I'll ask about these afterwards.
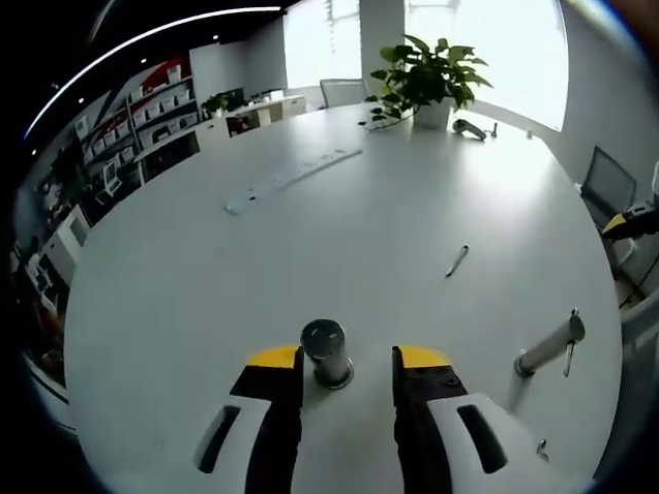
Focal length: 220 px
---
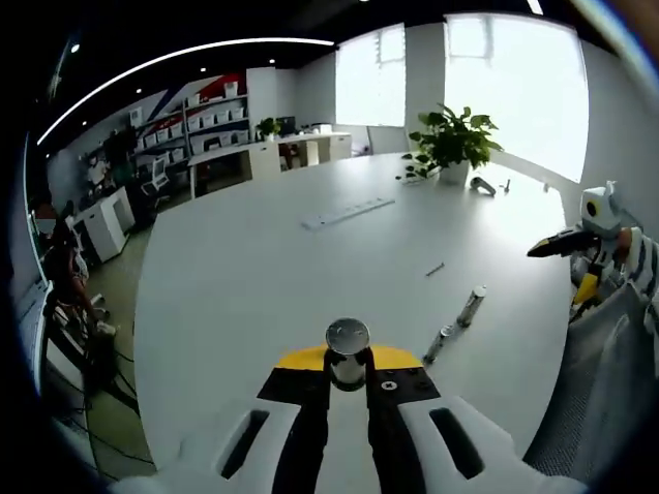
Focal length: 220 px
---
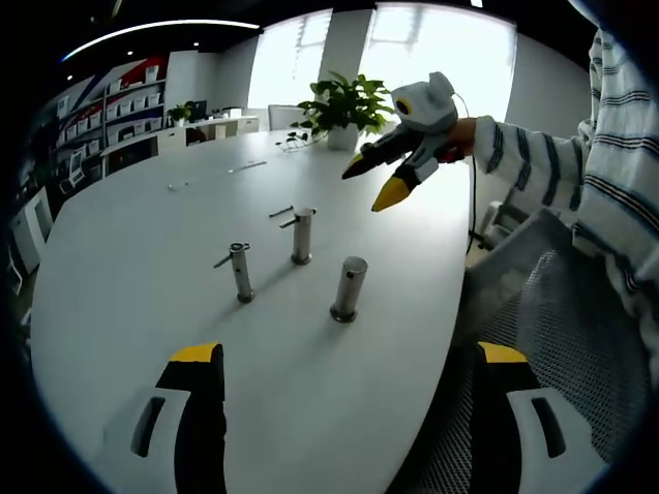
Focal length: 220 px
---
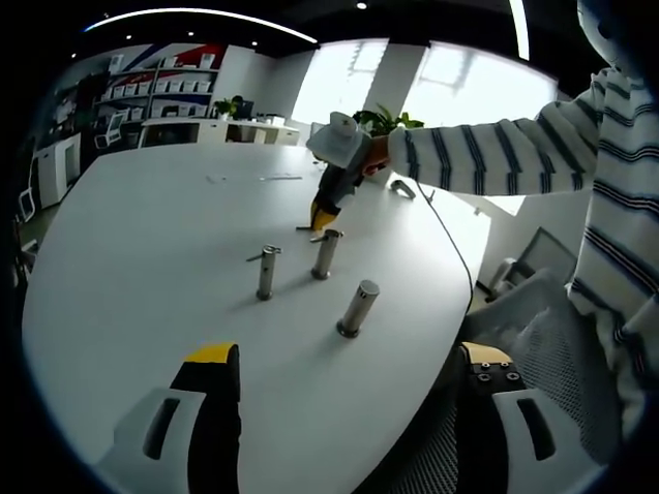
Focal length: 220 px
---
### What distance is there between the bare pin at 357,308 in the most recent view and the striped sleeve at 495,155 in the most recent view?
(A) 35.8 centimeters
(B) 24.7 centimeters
(B) 24.7 centimeters

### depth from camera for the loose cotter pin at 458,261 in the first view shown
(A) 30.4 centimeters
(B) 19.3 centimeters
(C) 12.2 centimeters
(B) 19.3 centimeters

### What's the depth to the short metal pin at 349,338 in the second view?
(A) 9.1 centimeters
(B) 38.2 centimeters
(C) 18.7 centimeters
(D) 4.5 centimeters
(A) 9.1 centimeters

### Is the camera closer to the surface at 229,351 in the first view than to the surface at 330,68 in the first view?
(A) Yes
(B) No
(A) Yes

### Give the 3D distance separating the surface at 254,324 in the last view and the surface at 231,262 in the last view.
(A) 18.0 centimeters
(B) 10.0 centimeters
(B) 10.0 centimeters

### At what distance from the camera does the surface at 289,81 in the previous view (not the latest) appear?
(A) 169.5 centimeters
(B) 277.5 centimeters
(B) 277.5 centimeters

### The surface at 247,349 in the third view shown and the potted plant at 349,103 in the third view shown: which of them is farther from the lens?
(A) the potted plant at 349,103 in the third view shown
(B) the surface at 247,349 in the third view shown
(A) the potted plant at 349,103 in the third view shown

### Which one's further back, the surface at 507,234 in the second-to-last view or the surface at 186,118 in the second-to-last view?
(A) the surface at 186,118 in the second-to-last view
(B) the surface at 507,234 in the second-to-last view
(A) the surface at 186,118 in the second-to-last view

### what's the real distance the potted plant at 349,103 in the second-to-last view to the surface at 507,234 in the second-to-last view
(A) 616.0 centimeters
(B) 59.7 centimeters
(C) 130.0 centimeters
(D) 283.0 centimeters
(C) 130.0 centimeters

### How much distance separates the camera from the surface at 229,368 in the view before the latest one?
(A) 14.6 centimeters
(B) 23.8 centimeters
(A) 14.6 centimeters

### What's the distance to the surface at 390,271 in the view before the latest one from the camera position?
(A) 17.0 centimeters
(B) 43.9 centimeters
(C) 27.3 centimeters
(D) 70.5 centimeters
(C) 27.3 centimeters

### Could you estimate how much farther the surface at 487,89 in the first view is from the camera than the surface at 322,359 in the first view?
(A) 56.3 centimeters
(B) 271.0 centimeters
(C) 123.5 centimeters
(C) 123.5 centimeters

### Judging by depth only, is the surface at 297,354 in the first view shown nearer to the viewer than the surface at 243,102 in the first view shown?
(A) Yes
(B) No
(A) Yes

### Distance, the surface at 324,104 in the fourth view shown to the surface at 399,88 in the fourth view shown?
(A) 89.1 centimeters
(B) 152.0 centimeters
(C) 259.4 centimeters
(B) 152.0 centimeters

